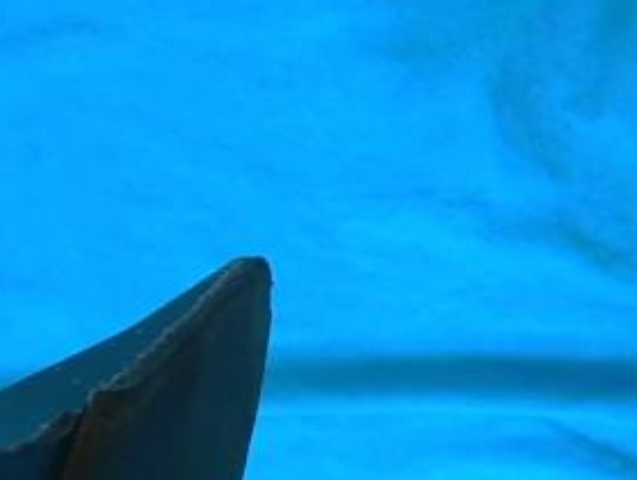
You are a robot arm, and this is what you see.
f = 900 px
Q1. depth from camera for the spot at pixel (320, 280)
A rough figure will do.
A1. It's about 0.28 metres away.

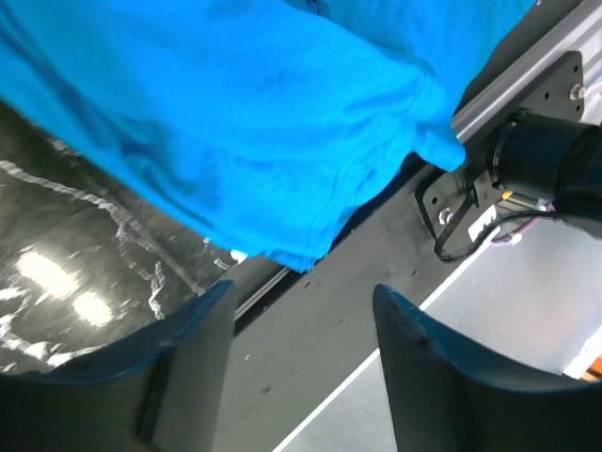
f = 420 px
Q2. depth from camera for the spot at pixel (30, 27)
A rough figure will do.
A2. It's about 0.16 metres away.

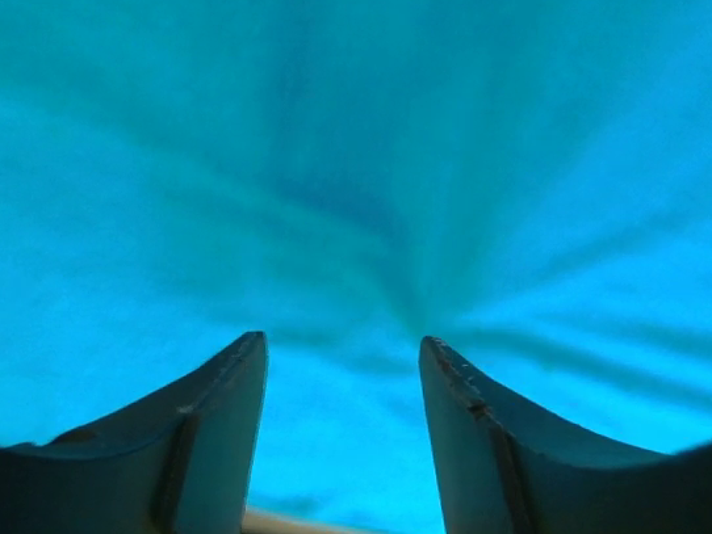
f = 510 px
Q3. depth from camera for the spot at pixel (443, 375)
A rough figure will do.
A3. It's about 0.11 metres away.

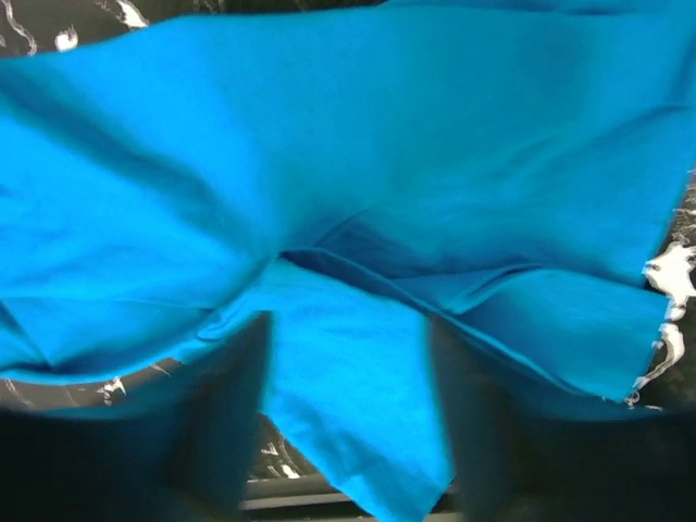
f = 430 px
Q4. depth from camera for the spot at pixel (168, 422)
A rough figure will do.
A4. It's about 0.06 metres away.

